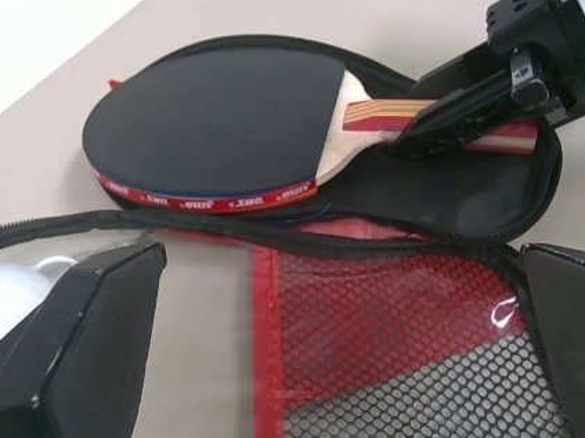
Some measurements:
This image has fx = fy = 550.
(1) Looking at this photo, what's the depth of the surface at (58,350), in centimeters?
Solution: 6.4cm.
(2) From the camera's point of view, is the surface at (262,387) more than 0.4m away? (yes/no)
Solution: No.
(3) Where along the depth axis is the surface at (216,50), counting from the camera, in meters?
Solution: 0.388m.
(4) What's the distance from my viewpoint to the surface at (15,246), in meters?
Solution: 0.257m.
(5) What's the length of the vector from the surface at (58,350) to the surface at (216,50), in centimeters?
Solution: 35.2cm.
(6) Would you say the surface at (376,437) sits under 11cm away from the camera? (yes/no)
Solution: No.
